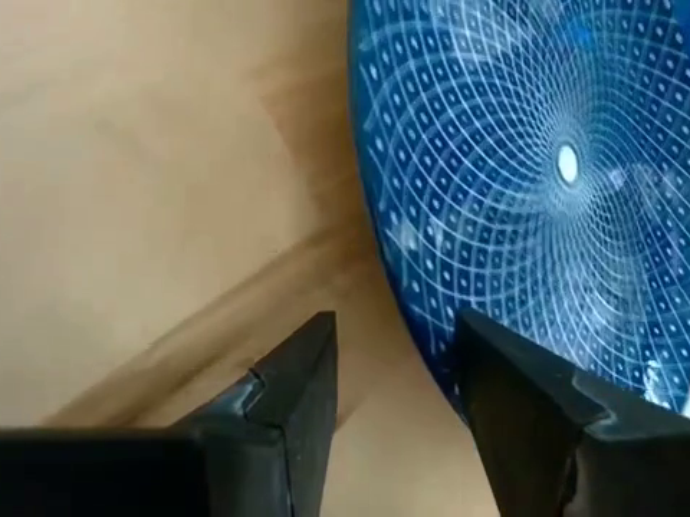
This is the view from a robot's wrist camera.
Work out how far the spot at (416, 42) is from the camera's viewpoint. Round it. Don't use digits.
twelve centimetres
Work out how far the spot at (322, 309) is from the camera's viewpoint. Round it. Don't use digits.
eleven centimetres
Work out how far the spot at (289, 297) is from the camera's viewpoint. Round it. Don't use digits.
eleven centimetres
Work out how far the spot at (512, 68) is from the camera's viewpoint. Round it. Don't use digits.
fourteen centimetres
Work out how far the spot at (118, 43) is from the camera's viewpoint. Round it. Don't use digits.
nine centimetres
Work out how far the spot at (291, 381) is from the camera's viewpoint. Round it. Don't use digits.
seven centimetres
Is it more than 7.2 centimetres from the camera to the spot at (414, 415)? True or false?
true
